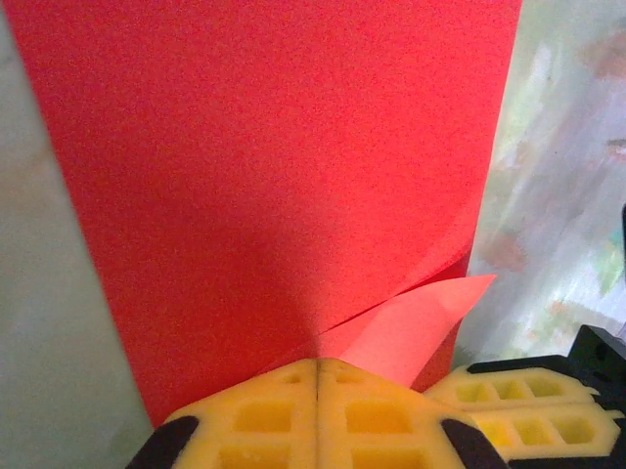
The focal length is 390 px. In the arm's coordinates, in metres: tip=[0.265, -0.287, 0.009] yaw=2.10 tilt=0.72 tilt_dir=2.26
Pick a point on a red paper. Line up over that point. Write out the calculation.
Red paper: at (275, 161)
Going straight down, the gripper lands at: (317, 354)
Gap right in the image: about -0.013 m
Gap up in the image: about 0.051 m
Image right, in the arm's axes = (cos(yaw), sin(yaw)) = (cos(2.10), sin(2.10)) = (-0.505, 0.863)
Image up, in the arm's axes = (-sin(yaw), cos(yaw)) = (-0.863, -0.505)
Move = gap right * image right + gap up * image up = -0.013 * (-0.505, 0.863) + 0.051 * (-0.863, -0.505) = (-0.037, -0.037) m
Goal = tip + move = (0.265, -0.287) + (-0.037, -0.037) = (0.228, -0.324) m
Distance to move = sqrt((-0.037)^2 + (-0.037)^2) = 0.052 m
Lined up before moving (within 0.02 m)? 0.052 >= 0.02, so no
